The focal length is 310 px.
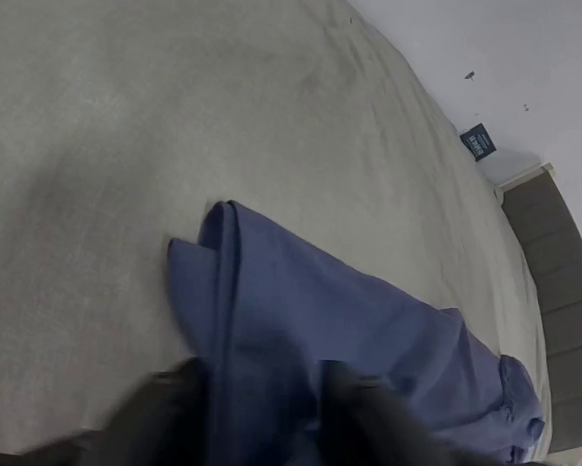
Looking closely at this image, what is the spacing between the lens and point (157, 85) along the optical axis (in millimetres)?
136

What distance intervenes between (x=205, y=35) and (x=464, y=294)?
1.286ft

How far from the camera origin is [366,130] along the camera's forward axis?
29.8cm

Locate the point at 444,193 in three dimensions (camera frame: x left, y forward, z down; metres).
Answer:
(-0.239, 0.440, -0.061)

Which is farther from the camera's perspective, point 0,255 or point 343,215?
point 343,215

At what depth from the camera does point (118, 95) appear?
4.61 inches

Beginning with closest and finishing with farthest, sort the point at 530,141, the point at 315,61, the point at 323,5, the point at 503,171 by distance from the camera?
the point at 315,61
the point at 323,5
the point at 530,141
the point at 503,171

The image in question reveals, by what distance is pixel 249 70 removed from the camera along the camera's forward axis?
19.5 cm

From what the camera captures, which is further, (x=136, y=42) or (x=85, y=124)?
(x=136, y=42)

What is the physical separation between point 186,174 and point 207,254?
0.132ft

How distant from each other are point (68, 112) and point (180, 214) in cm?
6.6

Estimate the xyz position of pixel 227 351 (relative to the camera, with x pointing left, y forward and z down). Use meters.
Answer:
(0.022, 0.103, 0.042)

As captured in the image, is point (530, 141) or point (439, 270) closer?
point (439, 270)

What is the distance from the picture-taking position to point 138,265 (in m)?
0.102

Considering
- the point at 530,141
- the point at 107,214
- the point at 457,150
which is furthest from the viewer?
the point at 530,141

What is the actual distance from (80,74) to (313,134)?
0.524 feet

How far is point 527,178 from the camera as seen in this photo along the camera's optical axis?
3.758 ft

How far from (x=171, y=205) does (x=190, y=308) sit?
43 millimetres

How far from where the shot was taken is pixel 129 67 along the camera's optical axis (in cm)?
12.6

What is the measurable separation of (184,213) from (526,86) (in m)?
1.379

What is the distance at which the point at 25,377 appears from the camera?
61mm

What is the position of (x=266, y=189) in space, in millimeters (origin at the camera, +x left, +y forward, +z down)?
(13, 164, -23)

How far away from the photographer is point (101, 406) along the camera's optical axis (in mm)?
75
